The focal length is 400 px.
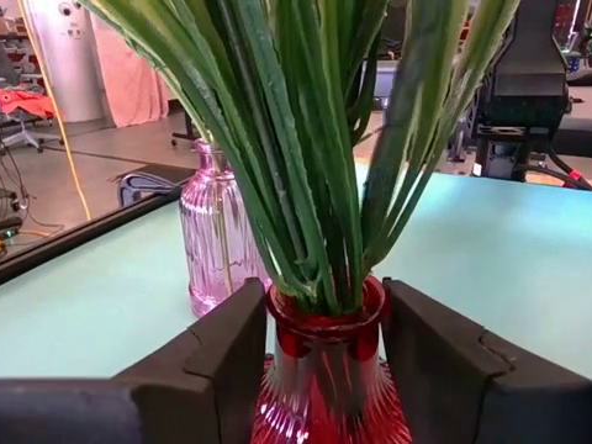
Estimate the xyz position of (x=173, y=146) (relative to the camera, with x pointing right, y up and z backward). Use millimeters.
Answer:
(-1253, 773, -4050)

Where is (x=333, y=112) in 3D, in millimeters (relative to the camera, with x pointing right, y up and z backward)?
(7, 20, -73)

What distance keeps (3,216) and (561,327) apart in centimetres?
325.6

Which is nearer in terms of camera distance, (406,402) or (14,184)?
(406,402)

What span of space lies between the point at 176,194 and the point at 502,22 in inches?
18.31

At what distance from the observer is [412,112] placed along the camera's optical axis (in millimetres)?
81

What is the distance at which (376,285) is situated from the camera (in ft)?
0.326

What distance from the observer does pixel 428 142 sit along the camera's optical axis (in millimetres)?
85

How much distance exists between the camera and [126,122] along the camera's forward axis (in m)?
4.925

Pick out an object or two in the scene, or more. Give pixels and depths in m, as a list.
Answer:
- pink vase [217,222]: 0.256 m

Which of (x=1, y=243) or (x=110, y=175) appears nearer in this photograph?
(x=1, y=243)

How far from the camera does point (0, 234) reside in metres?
2.429

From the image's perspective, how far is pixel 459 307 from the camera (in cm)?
29.1

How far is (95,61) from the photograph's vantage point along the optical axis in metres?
4.489

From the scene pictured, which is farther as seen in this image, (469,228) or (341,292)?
(469,228)

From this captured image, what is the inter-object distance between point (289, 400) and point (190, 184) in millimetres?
189

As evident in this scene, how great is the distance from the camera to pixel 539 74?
16.13 inches

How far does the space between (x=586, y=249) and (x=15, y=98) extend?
428.8 centimetres
